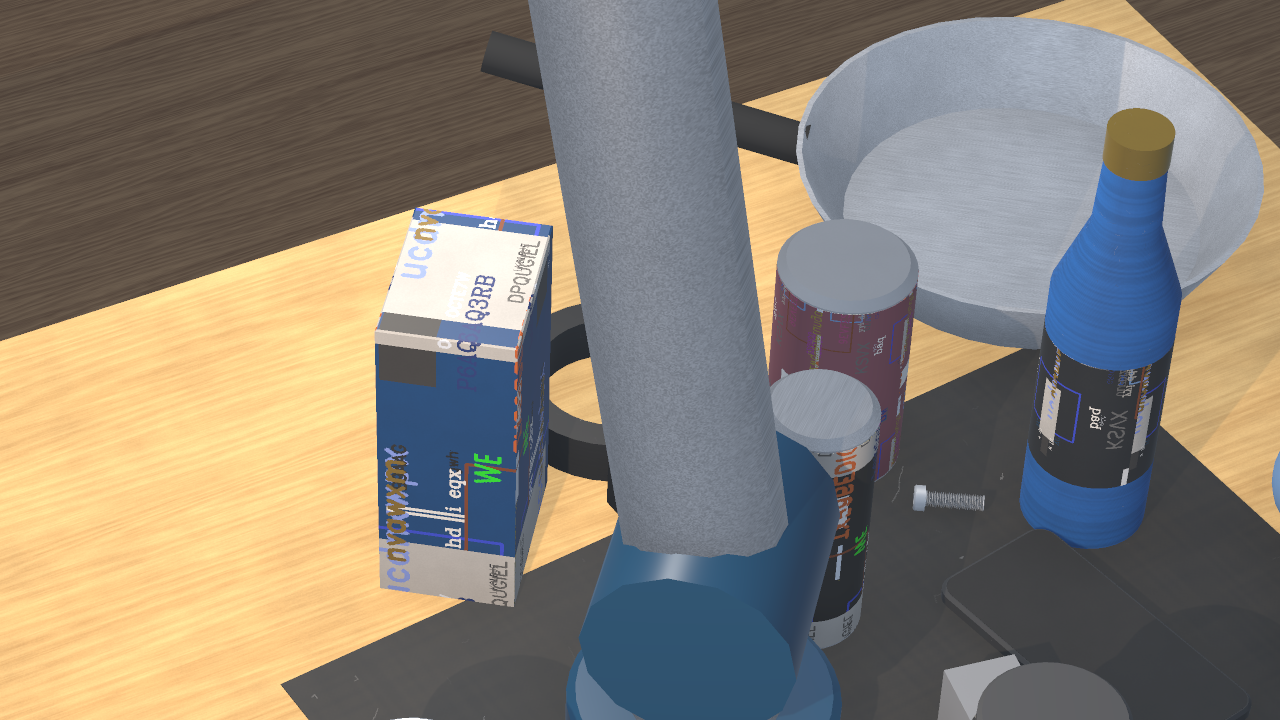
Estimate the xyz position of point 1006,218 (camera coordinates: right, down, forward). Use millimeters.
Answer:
(191, -74, 1936)

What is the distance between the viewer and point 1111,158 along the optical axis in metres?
1.631

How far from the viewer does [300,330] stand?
6.106 feet

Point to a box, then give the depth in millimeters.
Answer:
(463, 405), 1642 millimeters

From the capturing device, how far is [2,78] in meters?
3.144

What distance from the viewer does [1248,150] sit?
6.306 ft

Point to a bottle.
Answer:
(1106,349)

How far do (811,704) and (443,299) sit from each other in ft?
0.790

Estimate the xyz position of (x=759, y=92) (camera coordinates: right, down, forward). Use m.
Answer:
(0.102, -0.227, 3.163)

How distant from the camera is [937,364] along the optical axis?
185.8 cm

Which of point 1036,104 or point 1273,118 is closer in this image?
point 1036,104

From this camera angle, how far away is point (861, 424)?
162.7 cm

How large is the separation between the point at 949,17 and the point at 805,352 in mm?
1560

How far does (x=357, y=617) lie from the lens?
171.7 cm

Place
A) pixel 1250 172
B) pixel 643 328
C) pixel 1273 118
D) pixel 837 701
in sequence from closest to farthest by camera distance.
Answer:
pixel 643 328, pixel 837 701, pixel 1250 172, pixel 1273 118

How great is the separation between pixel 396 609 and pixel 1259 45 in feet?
5.553

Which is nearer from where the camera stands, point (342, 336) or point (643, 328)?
point (643, 328)

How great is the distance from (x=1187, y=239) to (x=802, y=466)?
412 millimetres

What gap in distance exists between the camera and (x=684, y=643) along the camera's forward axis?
1551mm
